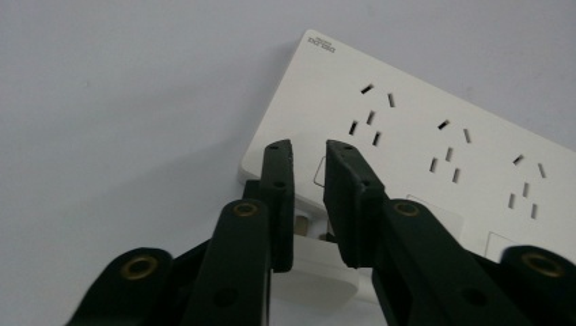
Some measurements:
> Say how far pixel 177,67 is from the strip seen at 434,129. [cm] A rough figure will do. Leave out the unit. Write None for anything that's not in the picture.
14
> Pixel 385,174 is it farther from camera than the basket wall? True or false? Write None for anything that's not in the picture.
None
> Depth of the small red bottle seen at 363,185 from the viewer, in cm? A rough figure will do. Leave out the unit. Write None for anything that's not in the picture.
None
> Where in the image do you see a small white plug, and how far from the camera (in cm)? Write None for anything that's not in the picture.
315,260, 12 centimeters
